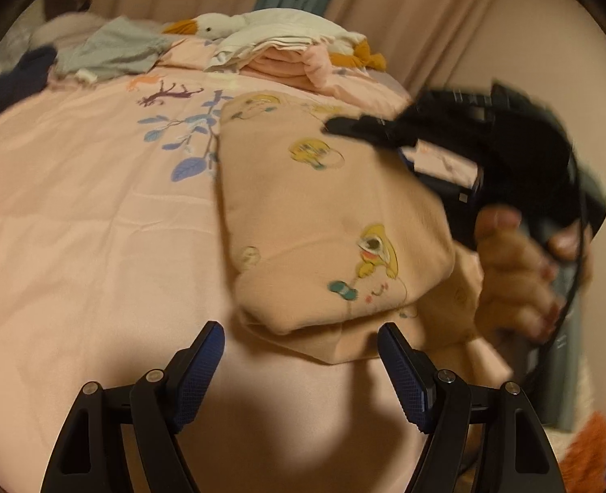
1. What distance is the peach garment at <326, 226> from the camera at? Reply in plain English.
The distance between the lens and the peach garment at <326, 226> is 115 mm.
2. Work out how far the point at <427, 205> is from the camera's viewpoint. Reply in plain English.
Seen from the camera, the point at <427, 205> lies at a depth of 130 mm.
